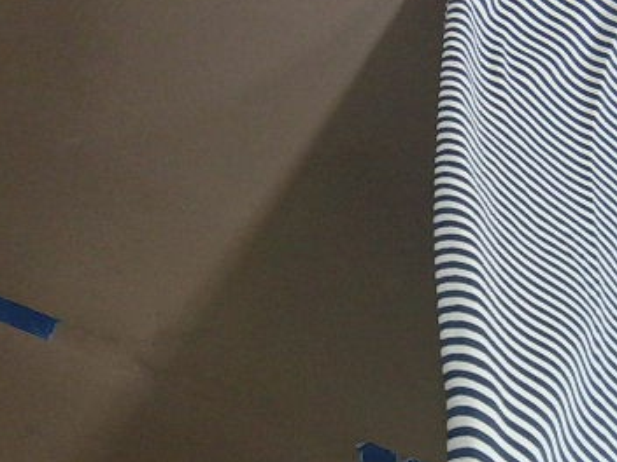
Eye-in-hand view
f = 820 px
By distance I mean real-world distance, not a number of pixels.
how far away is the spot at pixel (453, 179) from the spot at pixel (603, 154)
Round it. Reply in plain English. Between the spot at pixel (603, 154) and the spot at pixel (453, 179), the distance is 0.09 meters.
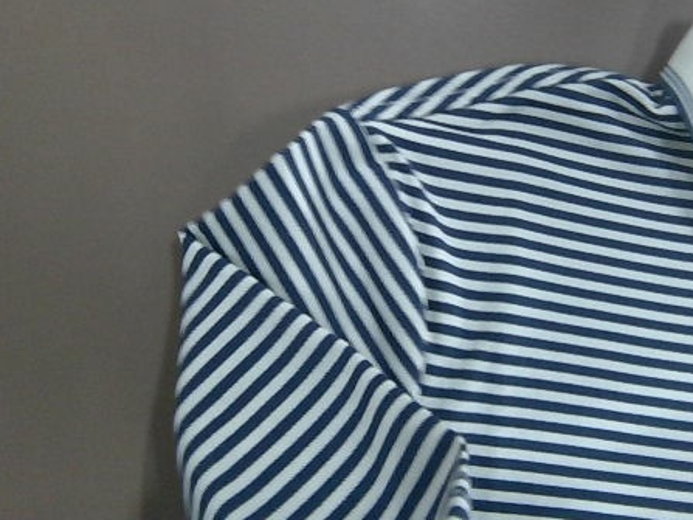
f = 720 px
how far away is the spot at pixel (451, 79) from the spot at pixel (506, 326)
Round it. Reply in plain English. Between the spot at pixel (506, 326) and the spot at pixel (451, 79), the distance is 0.08 meters.
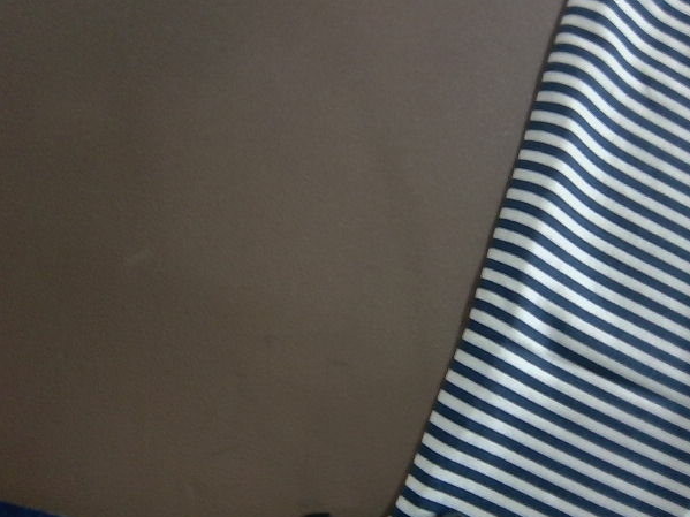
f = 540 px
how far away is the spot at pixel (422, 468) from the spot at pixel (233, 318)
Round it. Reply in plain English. Between the spot at pixel (233, 318) and the spot at pixel (422, 468), the distance is 0.07 meters.
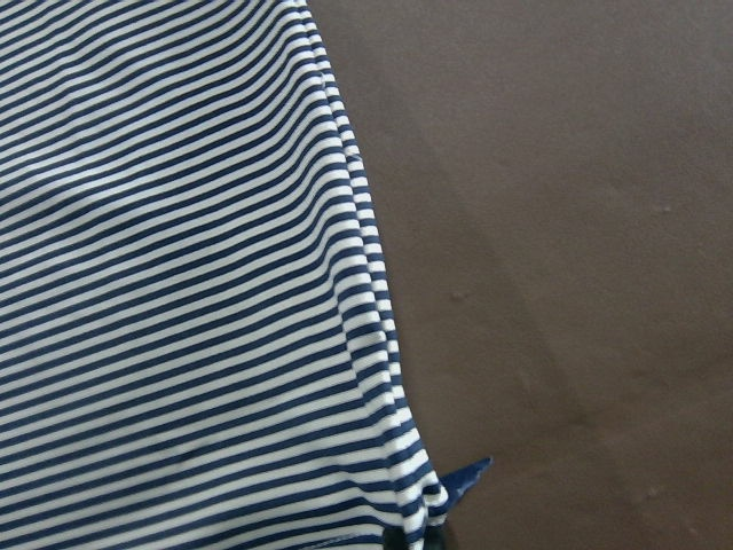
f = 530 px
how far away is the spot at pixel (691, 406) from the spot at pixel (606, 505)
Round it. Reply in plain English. Between the spot at pixel (606, 505) and the spot at pixel (691, 406), the distance is 0.04 meters.
